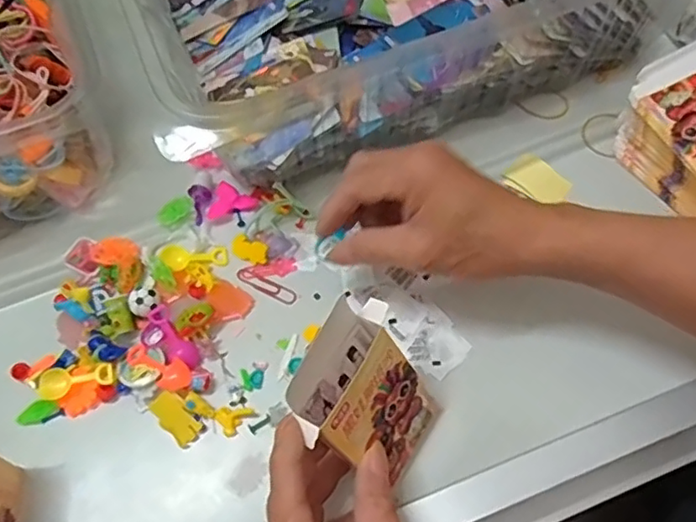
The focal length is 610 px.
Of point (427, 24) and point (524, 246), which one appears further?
point (427, 24)

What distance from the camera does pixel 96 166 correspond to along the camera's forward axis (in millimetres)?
466

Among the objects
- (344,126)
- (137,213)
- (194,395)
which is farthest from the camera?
(137,213)

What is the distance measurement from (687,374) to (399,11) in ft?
1.112

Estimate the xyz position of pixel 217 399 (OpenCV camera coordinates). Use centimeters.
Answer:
(-8.8, 9.3, 40.8)

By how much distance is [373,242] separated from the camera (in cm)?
37.3

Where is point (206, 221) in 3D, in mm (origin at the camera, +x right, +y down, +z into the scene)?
(-111, -31, 473)

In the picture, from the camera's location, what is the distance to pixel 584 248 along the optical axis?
33.9cm

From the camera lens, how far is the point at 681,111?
43.2 cm

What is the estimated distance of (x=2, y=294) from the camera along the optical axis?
0.456 metres

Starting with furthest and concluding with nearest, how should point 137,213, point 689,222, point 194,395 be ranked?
point 137,213 > point 194,395 > point 689,222

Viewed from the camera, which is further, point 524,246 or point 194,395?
point 194,395

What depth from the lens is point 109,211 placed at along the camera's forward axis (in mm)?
488

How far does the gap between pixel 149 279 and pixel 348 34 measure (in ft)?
0.818

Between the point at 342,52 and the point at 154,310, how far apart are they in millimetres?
247

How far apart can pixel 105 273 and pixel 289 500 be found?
24.5cm

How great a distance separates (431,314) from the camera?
0.429 m

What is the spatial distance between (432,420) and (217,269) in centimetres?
19.2

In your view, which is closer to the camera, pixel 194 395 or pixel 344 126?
pixel 194 395

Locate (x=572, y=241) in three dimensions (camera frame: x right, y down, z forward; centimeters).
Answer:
(12.6, -1.1, 34.0)

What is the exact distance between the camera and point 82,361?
0.417 metres

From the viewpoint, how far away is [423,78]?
44.9cm

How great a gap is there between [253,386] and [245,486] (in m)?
0.064
